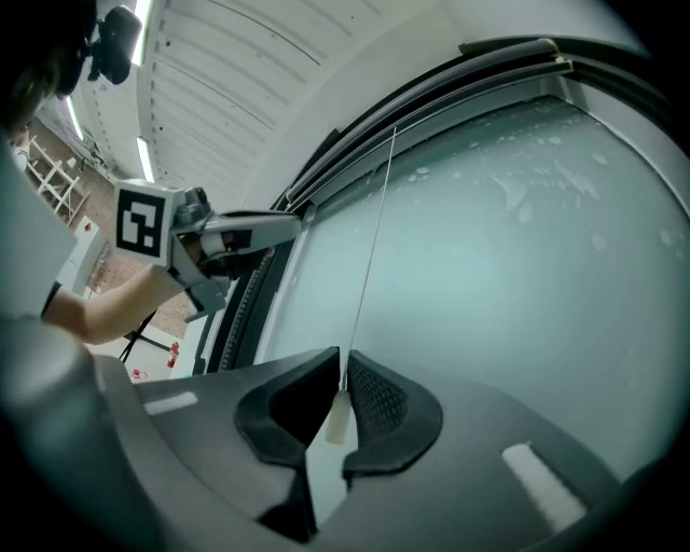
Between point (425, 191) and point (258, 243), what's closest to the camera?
point (258, 243)
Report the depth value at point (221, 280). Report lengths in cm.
approx. 15.7 centimetres
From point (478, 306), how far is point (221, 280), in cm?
approx. 27.6 centimetres
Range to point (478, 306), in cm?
approx. 13.8 centimetres
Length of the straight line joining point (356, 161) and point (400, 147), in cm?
approx. 12.1 centimetres
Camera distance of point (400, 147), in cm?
approx. 33.8 centimetres
